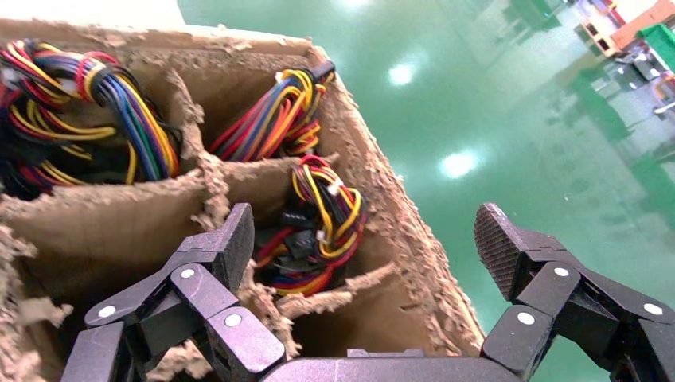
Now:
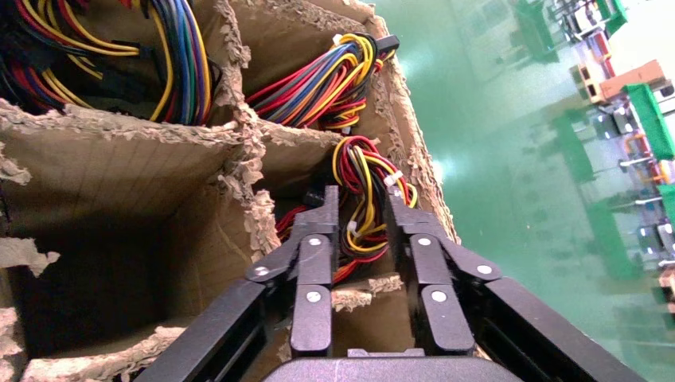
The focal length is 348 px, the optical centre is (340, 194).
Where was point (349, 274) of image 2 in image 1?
[330, 278]
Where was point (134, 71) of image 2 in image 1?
[117, 145]
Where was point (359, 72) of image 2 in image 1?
[303, 101]
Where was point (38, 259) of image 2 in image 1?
[55, 313]
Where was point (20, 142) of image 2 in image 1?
[26, 225]
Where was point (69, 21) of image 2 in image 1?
[53, 121]
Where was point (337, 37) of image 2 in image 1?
[278, 75]
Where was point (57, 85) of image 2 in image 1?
[56, 172]
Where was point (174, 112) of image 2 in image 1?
[143, 174]
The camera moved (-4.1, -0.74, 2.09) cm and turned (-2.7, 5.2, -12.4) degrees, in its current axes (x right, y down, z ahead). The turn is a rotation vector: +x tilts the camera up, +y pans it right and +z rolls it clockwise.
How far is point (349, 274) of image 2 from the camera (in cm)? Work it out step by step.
Match in image 1: (330, 278)
Lens distortion: small
With the camera's turn undone = (330, 278) rotated by (2.7, -5.2, 12.4) degrees = (283, 254)
Disparity in x = 283 − 349 = -66 px
Pixels from centre = 283 − 340 = -57 px
Depth = (focal length × move right − pixels from centre × move ahead) / disparity = (348 × (-4.1) − (-57) × 2.09) / (-66) = (-1426.8 − (-119.13)) / (-66) = -1307.67 / (-66) = 19.8 cm
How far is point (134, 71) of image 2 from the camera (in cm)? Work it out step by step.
Match in image 1: (117, 145)
Lens distortion: small
With the camera's turn undone = (117, 145) rotated by (2.7, -5.2, 12.4) degrees = (86, 70)
Disparity in x = 86 − 134 = -48 px
Pixels from centre = 86 − 340 = -254 px
Depth = (focal length × move right − pixels from centre × move ahead) / disparity = (348 × (-4.1) − (-254) × 2.09) / (-48) = (-1426.8 − (-530.86)) / (-48) = -895.94 / (-48) = 18.7 cm
